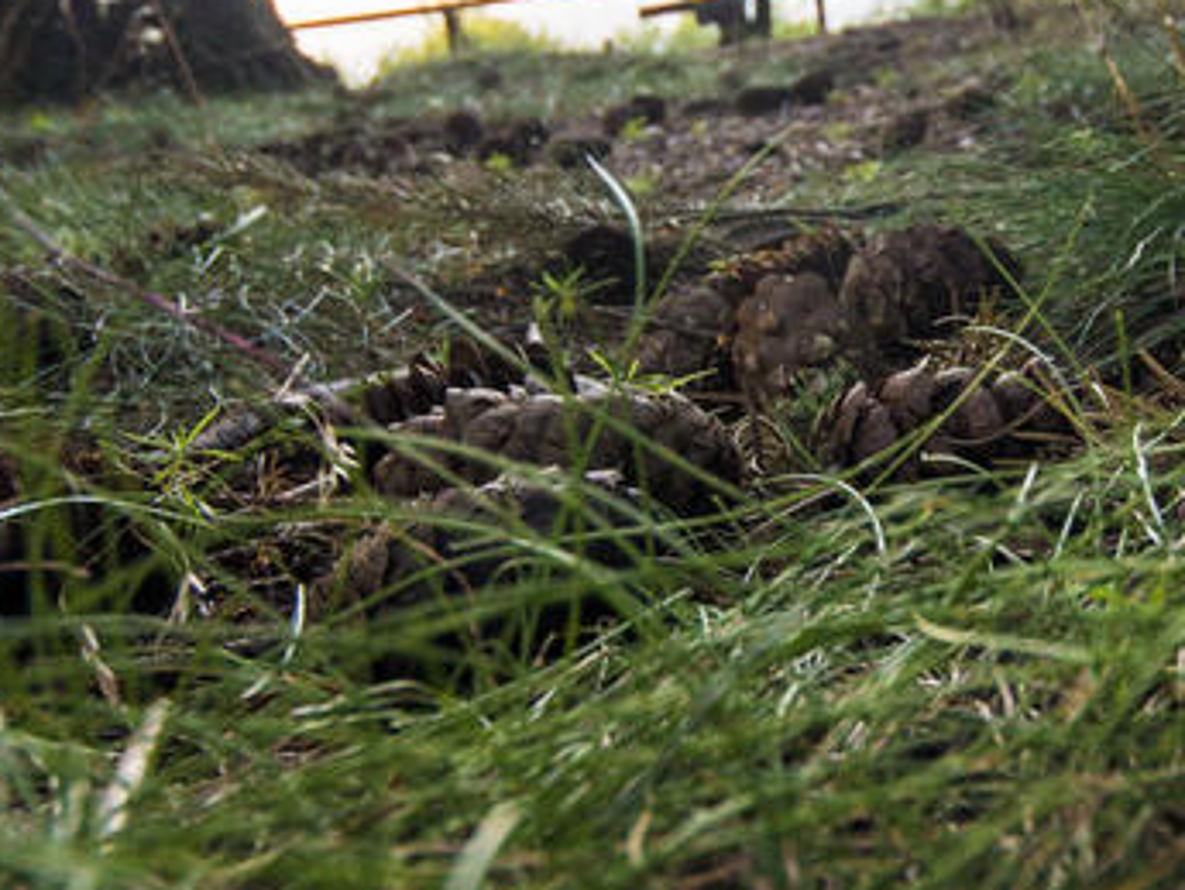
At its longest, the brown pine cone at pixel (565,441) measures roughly 0.100 m.
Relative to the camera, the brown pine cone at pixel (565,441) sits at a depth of 0.523 m.
